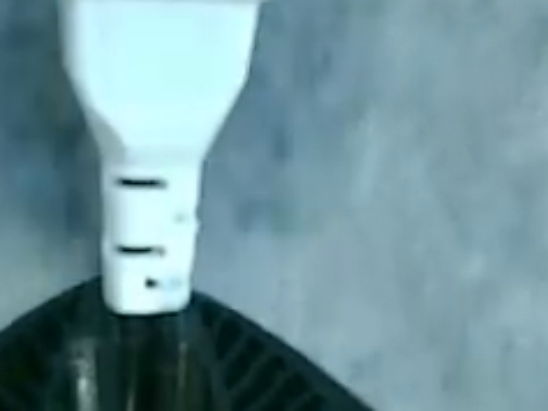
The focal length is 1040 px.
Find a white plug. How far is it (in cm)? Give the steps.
Pixel: (158, 21)
Edge pixels: (64, 65), (255, 28)
Apparent size = √((255 − 64)² + (65 − 28)²) = 195 px
Actual size ≈ 2.0 cm
Depth = focal length × actual size / apparent size = 1040 × 2.0 / 195 = 10.7 cm
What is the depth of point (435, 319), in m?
0.13
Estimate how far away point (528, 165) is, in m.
0.13
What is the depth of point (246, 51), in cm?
10.9
